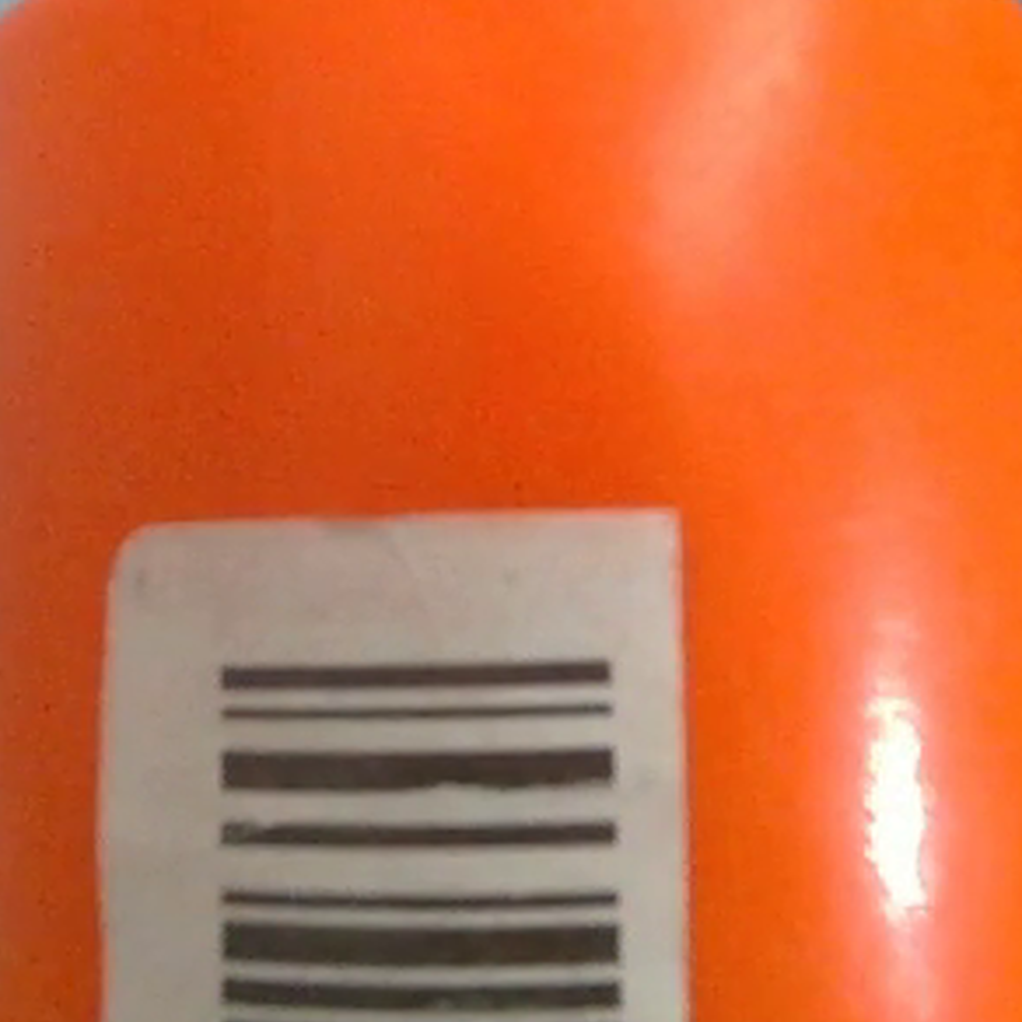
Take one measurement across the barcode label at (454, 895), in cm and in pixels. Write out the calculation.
True size ≈ 2.3 cm
Edges: (103, 899), (684, 893)
Size in pixels = √((684 − 103)² + (899 − 893)²) = 581 px
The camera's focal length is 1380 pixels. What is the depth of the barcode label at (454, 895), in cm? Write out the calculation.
Distance = focal length × true size / size in pixels = 1380 × 2.3 / 581 = 5.5 cm
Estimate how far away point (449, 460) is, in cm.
5.3
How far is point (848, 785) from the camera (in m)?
0.053
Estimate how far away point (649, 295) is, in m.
0.053
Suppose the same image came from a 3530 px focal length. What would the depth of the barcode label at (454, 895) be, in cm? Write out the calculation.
Distance = focal length × true size / size in pixels = 3530 × 2.3 / 581 = 14.0 cm
